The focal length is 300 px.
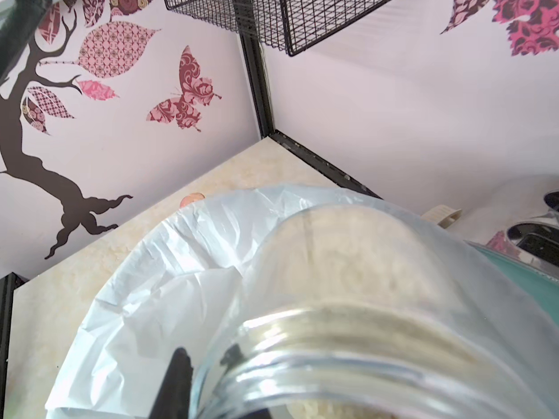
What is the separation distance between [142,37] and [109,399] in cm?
58.2

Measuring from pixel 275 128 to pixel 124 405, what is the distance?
27.92 inches

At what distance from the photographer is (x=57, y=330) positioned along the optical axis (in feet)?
1.623

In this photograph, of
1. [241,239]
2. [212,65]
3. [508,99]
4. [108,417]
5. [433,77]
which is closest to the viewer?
[108,417]

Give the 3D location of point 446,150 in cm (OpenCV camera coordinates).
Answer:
(22.6, -8.0, 48.8)

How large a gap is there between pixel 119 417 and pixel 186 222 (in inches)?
5.01

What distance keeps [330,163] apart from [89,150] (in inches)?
20.92

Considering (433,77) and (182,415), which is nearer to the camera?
(182,415)

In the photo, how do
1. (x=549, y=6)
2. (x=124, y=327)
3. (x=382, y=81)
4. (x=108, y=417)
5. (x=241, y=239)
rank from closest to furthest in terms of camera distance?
(x=108, y=417), (x=124, y=327), (x=241, y=239), (x=549, y=6), (x=382, y=81)

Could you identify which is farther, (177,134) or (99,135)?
(177,134)

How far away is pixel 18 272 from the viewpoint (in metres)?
0.606

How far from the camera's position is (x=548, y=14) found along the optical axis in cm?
34.0

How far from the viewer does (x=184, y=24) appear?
56.4cm

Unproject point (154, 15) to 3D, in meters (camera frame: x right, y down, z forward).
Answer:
(-0.241, -0.350, 0.523)

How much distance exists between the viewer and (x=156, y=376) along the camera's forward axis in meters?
0.180

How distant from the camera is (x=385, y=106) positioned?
1.707 feet

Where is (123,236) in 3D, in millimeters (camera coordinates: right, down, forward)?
(-357, 59, 624)

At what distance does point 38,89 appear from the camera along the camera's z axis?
1.510 ft

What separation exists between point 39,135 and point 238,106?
452 millimetres

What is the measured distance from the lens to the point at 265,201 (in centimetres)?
24.3

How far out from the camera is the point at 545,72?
0.366 meters

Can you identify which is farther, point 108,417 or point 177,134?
point 177,134
